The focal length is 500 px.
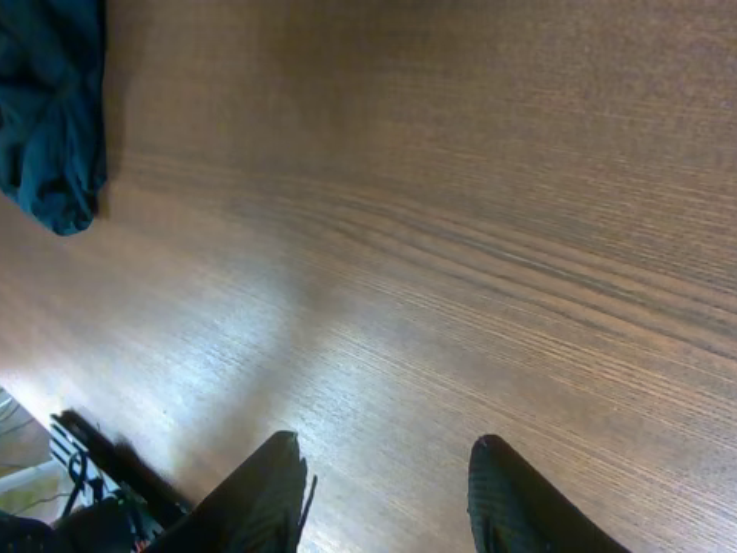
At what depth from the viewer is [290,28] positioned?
35.5 cm

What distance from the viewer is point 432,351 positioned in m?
0.32

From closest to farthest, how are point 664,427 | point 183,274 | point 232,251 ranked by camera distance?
1. point 664,427
2. point 232,251
3. point 183,274

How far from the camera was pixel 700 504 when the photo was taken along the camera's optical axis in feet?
0.78

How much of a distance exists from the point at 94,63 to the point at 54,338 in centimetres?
36.3

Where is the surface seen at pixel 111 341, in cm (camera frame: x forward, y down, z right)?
(56.1, 7.3, -28.6)

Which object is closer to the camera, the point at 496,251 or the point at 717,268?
the point at 717,268

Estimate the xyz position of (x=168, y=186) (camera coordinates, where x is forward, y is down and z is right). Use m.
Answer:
(0.464, -0.083, -0.185)

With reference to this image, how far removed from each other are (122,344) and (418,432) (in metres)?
0.37

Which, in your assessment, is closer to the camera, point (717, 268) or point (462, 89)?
point (717, 268)

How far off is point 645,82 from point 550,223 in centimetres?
8.0

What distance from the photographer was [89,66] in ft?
1.53

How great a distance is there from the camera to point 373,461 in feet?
1.17

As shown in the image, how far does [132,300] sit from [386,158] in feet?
1.12

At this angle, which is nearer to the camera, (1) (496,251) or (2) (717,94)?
(2) (717,94)

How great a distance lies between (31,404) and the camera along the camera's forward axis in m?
0.72

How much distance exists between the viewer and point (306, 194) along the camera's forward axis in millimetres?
365

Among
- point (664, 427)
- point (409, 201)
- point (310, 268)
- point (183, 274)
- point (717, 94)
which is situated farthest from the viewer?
point (183, 274)

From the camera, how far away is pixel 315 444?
0.39m

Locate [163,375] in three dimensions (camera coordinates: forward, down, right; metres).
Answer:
(0.507, 0.100, -0.206)

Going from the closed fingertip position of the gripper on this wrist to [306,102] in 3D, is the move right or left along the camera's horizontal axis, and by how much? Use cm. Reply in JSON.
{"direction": "left", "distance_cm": 4.7}

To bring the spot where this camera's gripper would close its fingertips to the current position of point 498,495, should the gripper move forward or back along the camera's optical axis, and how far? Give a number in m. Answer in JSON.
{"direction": "back", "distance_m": 0.022}

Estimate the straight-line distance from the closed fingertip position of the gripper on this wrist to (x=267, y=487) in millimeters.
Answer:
29

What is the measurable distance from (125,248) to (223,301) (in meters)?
0.16

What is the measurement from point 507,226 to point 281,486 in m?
0.23

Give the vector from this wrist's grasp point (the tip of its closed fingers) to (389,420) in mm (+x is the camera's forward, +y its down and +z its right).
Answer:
(249, 64, 12)

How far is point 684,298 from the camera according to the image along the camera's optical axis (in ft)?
0.76
